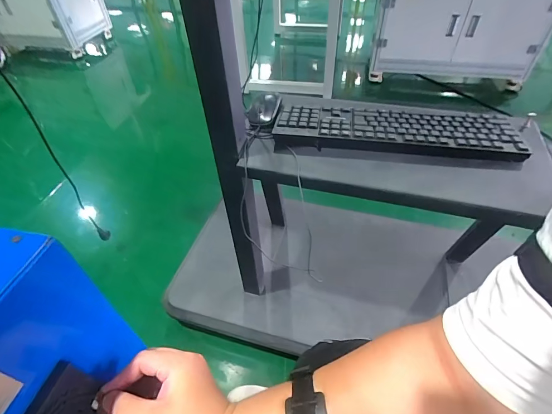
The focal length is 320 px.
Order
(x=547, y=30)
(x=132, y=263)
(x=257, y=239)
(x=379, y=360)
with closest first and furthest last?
(x=379, y=360), (x=257, y=239), (x=132, y=263), (x=547, y=30)

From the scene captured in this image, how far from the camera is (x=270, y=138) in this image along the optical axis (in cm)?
61.4

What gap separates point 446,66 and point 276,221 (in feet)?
5.23

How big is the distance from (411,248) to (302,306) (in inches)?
15.49

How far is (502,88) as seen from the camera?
1930mm

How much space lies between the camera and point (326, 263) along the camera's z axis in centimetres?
99.4

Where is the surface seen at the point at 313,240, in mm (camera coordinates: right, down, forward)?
(123, 110, 1039)

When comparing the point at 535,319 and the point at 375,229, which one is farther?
the point at 375,229

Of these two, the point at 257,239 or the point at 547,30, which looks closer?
the point at 257,239

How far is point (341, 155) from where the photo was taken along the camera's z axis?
574 mm

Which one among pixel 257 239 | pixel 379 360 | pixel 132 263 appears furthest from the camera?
pixel 132 263

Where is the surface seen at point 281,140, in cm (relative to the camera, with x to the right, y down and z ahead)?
(1.0, -12.3, 58.4)

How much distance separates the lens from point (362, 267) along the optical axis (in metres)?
0.98

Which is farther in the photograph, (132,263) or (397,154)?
(132,263)

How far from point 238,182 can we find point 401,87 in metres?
1.89

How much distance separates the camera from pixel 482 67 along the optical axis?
6.113 ft

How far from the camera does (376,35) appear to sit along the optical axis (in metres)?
1.84

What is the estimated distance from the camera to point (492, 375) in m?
0.24

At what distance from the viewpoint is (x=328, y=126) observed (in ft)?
1.95

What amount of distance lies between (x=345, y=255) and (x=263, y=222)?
29.0cm

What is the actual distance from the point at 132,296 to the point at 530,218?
103.9cm

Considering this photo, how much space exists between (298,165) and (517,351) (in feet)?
1.30

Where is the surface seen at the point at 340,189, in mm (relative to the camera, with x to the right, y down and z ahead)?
(109, -29, 533)
